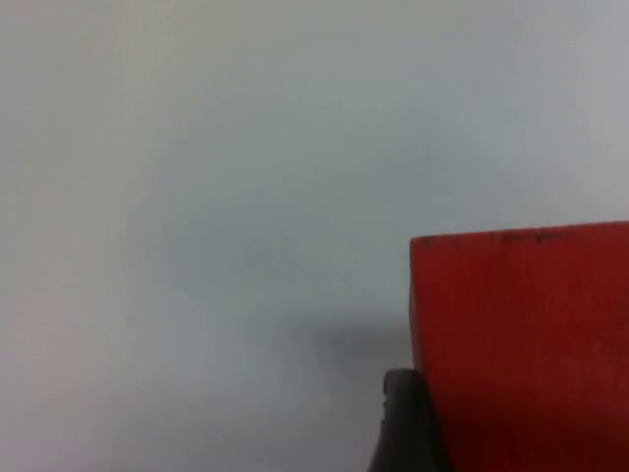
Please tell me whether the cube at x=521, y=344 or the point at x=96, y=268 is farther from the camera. The point at x=96, y=268
